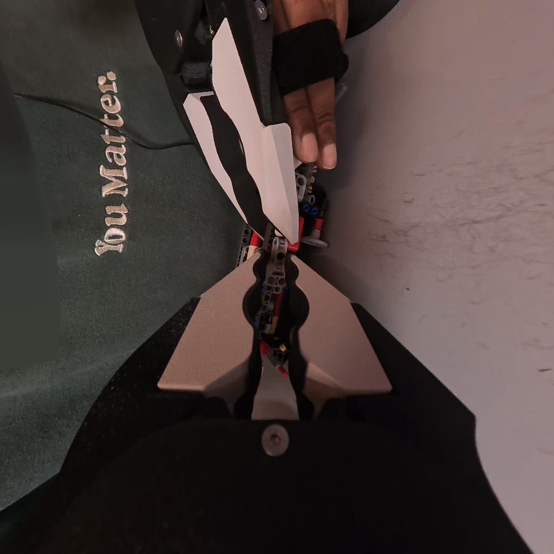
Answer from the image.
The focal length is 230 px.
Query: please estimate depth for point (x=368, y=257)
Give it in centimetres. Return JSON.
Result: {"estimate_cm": 15.8}
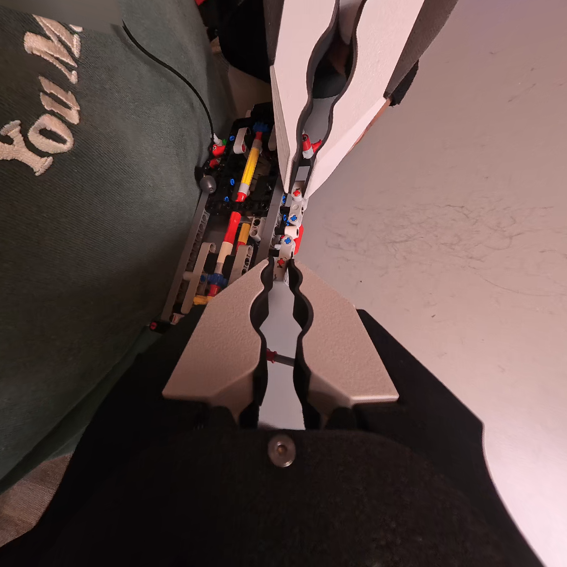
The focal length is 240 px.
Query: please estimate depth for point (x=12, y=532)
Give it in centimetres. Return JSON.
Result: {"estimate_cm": 100.6}
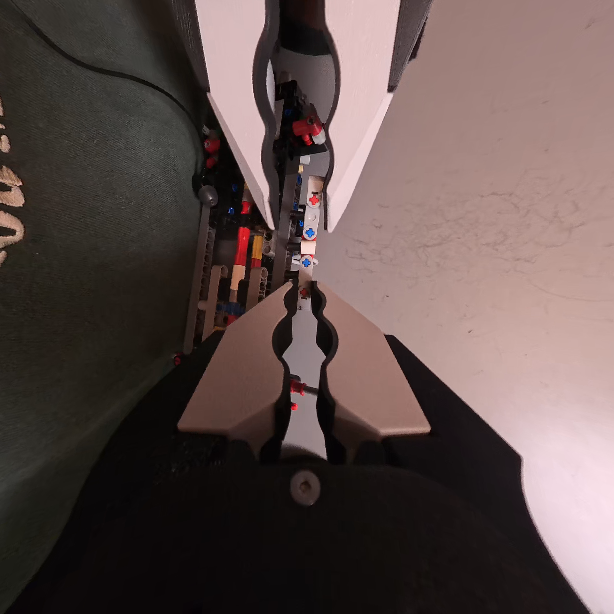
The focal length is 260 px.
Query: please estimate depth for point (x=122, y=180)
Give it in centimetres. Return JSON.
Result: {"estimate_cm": 12.7}
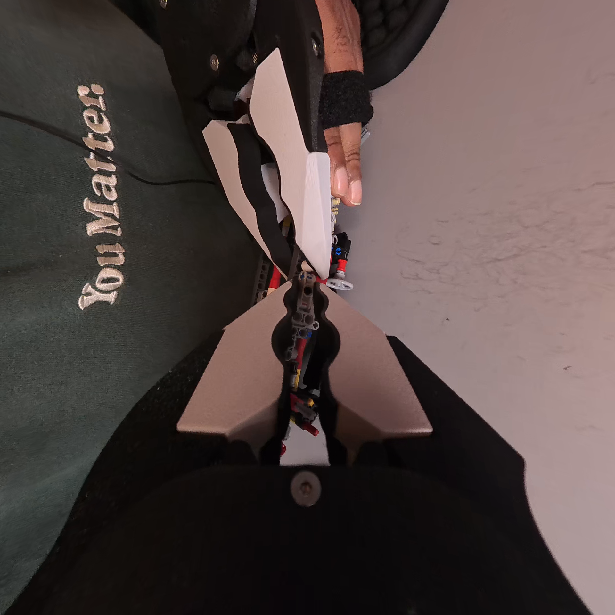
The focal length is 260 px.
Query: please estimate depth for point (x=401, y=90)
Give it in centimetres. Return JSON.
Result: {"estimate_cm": 20.1}
